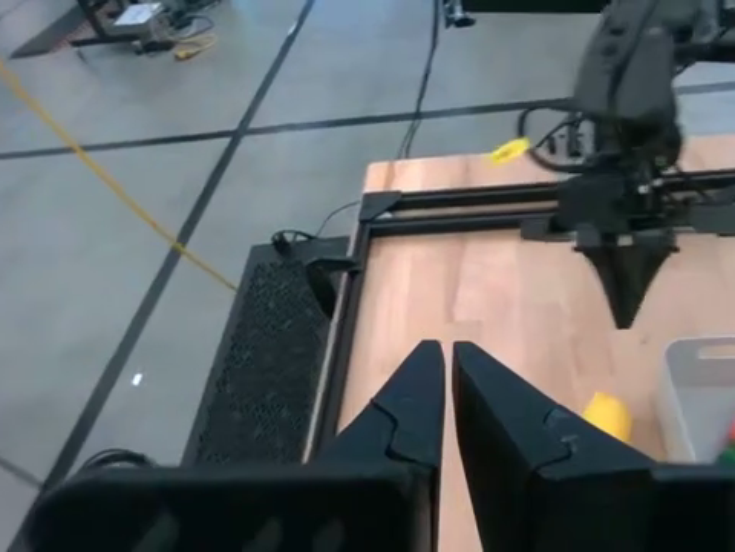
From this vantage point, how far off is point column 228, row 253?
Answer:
Roughly 213.3 centimeters from the viewpoint.
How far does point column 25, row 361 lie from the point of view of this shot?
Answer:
About 197.2 centimeters.
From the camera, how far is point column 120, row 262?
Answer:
I'd say 225.4 centimeters.
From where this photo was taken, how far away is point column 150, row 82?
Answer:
It's about 347.4 centimeters away.
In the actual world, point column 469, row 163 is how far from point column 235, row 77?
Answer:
Straight line: 288.2 centimeters.
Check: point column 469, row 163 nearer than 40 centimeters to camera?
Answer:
no
